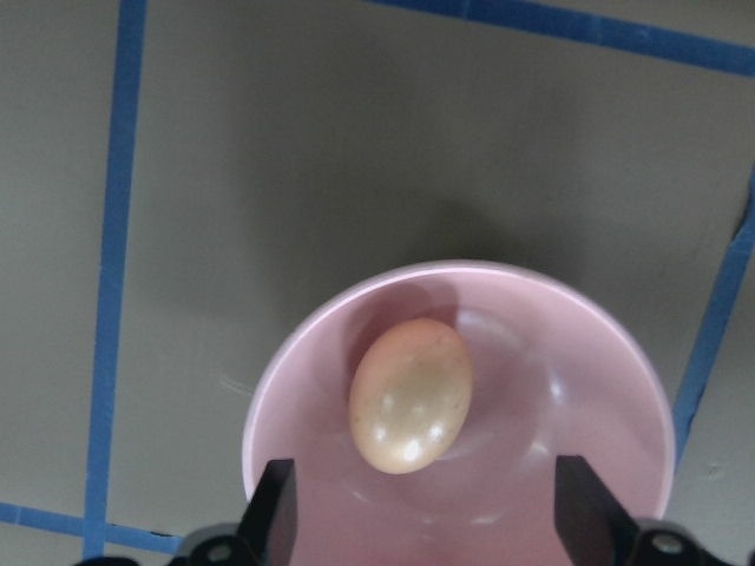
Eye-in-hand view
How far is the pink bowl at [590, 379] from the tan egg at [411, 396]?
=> 6 cm
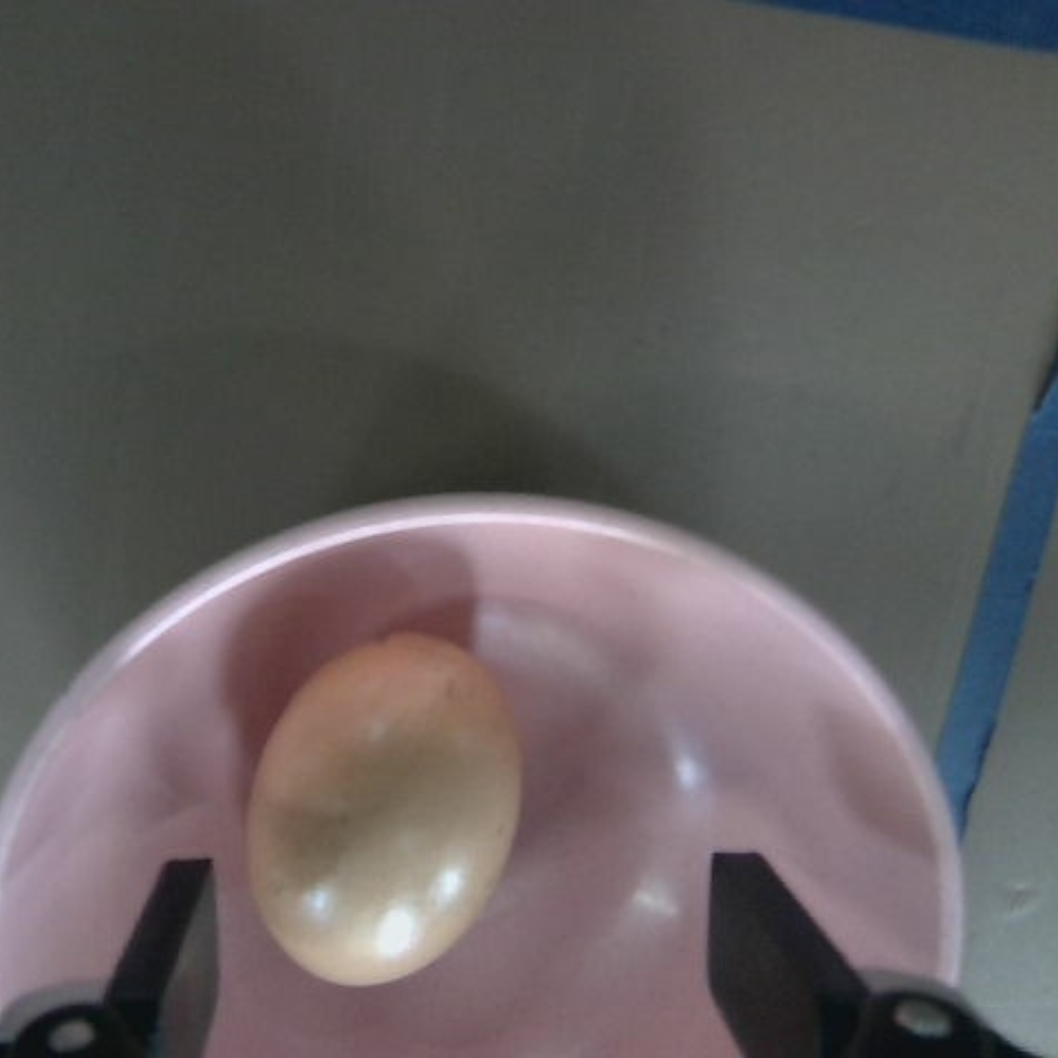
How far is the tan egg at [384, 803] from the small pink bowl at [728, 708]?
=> 6 cm
